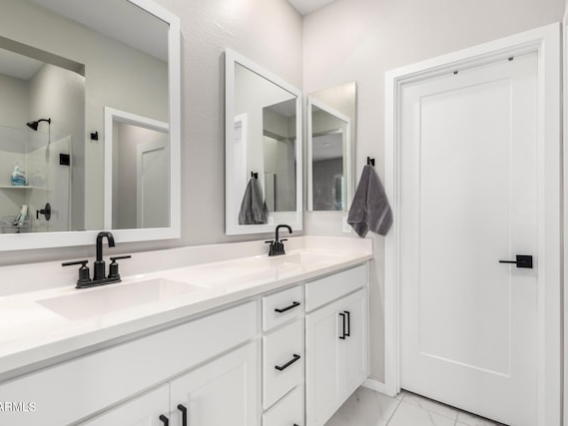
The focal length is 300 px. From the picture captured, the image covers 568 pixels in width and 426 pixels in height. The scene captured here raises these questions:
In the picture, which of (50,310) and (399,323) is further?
(399,323)

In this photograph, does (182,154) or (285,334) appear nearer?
(285,334)

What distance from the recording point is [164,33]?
1427 millimetres

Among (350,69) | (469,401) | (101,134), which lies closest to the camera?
(101,134)

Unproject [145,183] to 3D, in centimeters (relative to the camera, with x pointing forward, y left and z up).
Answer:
(138, 63, 14)

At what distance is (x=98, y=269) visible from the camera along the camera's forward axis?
1141 millimetres

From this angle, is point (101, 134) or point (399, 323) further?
point (399, 323)

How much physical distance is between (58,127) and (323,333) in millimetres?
1423

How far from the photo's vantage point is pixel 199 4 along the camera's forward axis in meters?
1.58

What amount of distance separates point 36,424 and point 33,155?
2.78 ft

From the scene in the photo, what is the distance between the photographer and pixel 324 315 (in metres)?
1.51

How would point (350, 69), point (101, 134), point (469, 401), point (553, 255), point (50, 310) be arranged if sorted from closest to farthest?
1. point (50, 310)
2. point (101, 134)
3. point (553, 255)
4. point (469, 401)
5. point (350, 69)

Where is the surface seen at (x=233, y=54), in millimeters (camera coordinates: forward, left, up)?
(1742, 292, 910)

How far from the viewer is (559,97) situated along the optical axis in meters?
1.48

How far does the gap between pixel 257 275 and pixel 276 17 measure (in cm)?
183

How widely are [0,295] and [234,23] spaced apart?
5.64 feet

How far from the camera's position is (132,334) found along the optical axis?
2.57 ft

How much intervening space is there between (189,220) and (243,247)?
1.29 ft

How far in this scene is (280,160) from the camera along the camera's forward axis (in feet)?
6.94

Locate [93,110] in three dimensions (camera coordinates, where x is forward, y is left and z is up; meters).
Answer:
(1.21, 0.76, 0.41)

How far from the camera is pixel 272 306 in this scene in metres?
1.19

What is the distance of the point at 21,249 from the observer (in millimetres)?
1036

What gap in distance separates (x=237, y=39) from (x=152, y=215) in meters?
1.17
